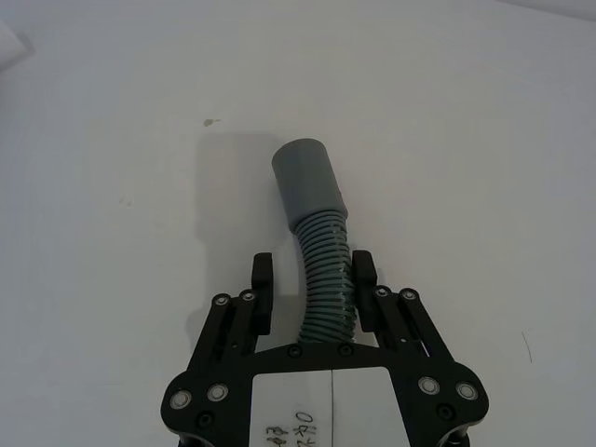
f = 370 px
Based on this photo, what's the distance between point column 303, row 121 and point column 473, row 403 (inches)? Round it. 6
What's the depth to point column 203, row 393 (inches)? Round it. 4
Compute the depth of point column 37, row 149 in camera coordinates. Report lengths in inches. Round it. 7
Depth reading at point column 473, row 403 (inches)? Round it. 4
what is distance of point column 576, row 164 to the camera
Report lengths in inches. Round it. 8
